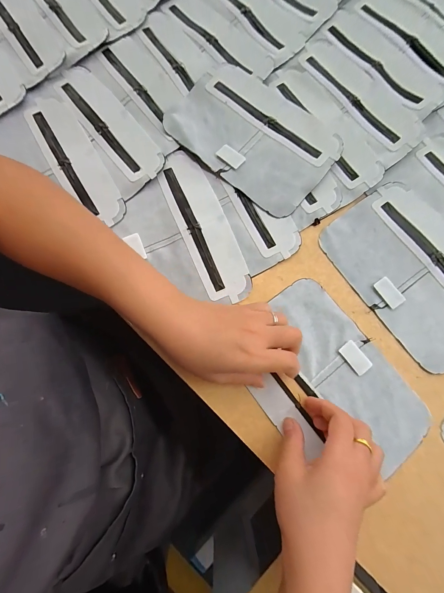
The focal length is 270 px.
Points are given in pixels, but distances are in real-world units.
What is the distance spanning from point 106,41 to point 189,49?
10.5cm

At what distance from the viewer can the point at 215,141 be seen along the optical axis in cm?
31.5

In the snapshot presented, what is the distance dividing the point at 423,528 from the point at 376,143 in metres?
0.399

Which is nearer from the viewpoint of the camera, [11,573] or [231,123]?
[11,573]

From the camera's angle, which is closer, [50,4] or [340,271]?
[340,271]

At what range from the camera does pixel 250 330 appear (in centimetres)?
23.0

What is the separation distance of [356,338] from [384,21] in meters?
0.410

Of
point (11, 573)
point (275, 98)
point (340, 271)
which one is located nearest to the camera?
point (11, 573)

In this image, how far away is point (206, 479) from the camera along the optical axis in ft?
1.578

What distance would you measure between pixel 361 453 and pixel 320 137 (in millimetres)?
325

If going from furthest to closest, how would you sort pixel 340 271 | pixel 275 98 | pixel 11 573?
pixel 275 98 > pixel 340 271 > pixel 11 573

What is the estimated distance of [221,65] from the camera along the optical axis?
12.99 inches

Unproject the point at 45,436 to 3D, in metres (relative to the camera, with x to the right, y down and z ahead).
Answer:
(-0.132, 0.105, 0.199)

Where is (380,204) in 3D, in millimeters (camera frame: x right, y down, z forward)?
(183, -106, 307)

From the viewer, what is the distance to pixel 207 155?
0.308 m

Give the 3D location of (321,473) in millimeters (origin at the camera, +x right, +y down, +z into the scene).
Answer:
(73, 129, 194)

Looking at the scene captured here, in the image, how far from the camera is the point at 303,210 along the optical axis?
0.305m

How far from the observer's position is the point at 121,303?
20.9 cm

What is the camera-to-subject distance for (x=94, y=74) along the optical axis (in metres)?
0.332

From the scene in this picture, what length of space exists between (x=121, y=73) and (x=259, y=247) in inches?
11.09

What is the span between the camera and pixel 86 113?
1.051 ft

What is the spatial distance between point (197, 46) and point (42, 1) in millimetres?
216

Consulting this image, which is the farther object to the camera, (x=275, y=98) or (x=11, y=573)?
(x=275, y=98)
